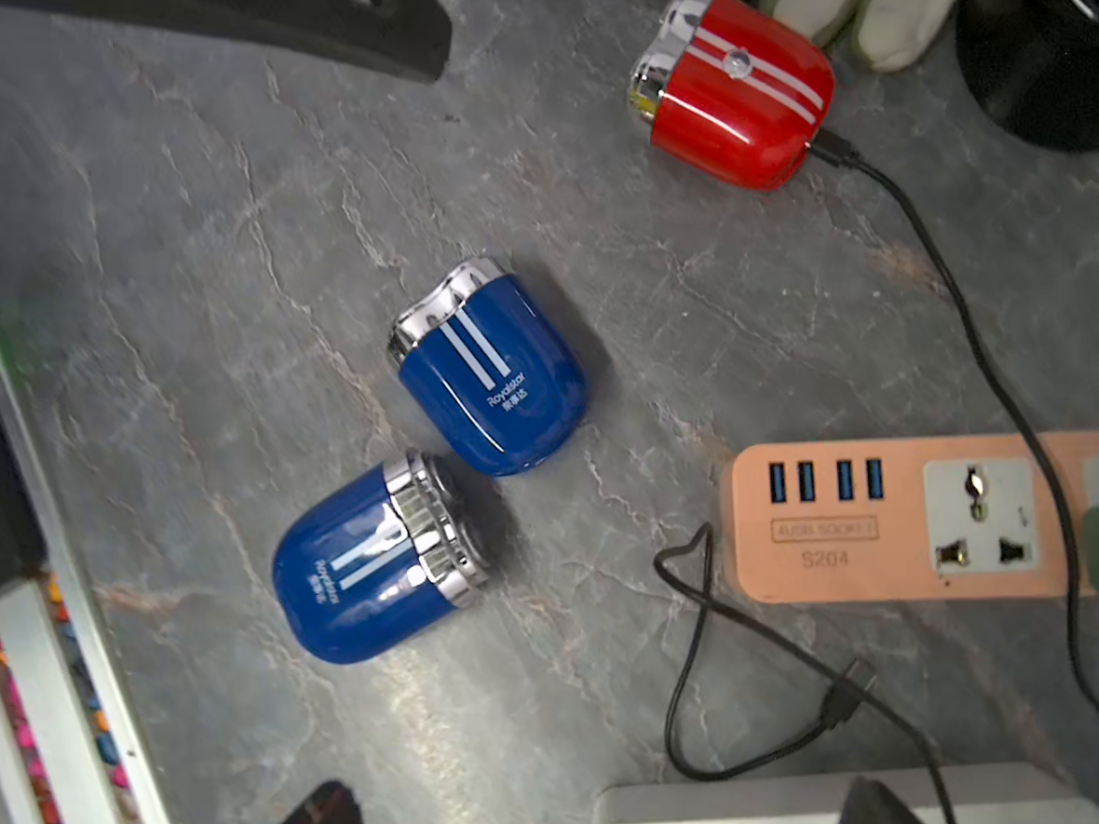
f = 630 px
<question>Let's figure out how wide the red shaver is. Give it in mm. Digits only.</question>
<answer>67</answer>
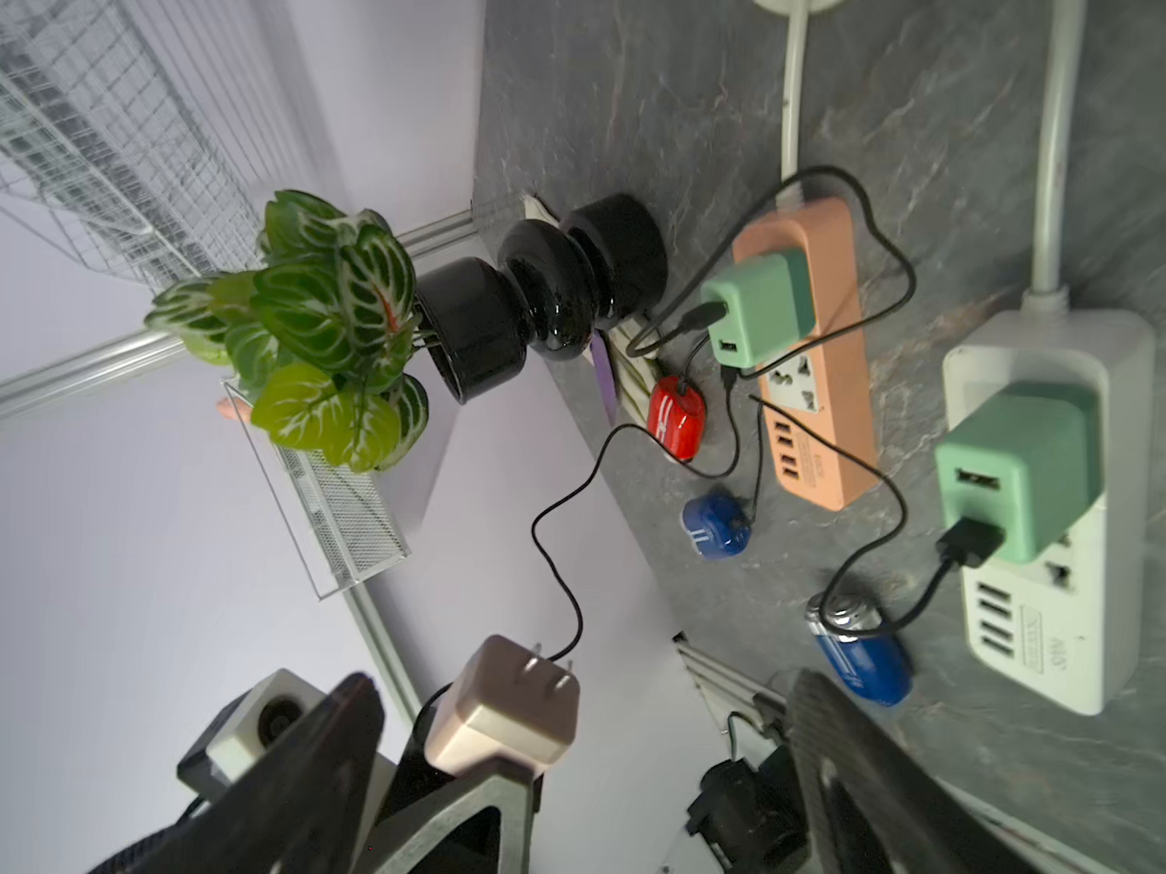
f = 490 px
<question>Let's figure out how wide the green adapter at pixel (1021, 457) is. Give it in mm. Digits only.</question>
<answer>51</answer>
